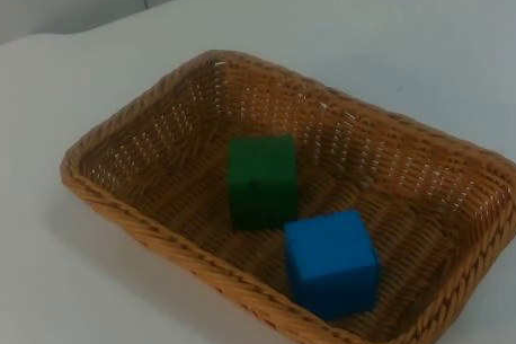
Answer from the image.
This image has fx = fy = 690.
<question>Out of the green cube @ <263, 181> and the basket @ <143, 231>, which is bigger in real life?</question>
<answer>The basket.</answer>
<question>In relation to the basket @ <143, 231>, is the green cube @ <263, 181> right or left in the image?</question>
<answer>Right.</answer>
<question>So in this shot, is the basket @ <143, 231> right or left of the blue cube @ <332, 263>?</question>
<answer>Left.</answer>
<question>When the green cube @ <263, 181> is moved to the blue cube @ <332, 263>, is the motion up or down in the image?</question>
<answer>Down.</answer>
